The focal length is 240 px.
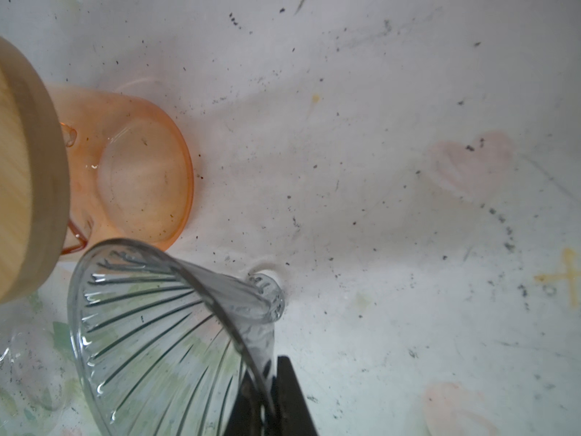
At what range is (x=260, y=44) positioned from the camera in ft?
0.503

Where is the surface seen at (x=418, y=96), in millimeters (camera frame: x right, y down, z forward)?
(66, -59, 137)

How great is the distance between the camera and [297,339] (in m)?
0.159

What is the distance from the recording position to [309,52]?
14.7 centimetres

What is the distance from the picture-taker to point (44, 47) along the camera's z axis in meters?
0.191

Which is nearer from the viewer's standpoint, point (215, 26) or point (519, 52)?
point (519, 52)

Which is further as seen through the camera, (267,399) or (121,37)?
(121,37)

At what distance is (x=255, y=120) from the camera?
156mm

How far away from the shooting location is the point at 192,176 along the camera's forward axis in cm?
16.8

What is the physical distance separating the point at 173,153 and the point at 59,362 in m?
0.230

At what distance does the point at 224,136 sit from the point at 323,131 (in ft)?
0.213

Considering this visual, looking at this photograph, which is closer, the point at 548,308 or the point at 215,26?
the point at 548,308

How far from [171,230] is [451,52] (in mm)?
193

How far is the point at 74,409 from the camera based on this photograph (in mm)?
213

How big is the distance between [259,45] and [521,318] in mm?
201

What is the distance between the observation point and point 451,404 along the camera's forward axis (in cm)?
14.2

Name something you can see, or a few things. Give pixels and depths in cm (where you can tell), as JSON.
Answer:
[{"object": "orange carafe", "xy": [138, 169], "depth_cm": 17.8}, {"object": "dripper", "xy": [153, 331]}]

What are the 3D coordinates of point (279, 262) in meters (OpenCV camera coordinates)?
(-0.008, 0.028, 0.158)
